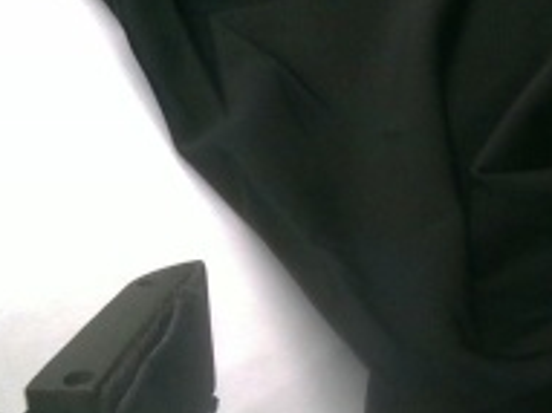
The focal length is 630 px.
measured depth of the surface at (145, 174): 176mm
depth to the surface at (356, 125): 189mm
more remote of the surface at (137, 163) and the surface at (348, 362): The surface at (137, 163)
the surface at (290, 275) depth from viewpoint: 161mm
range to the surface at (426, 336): 141mm
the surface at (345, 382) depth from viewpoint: 145mm
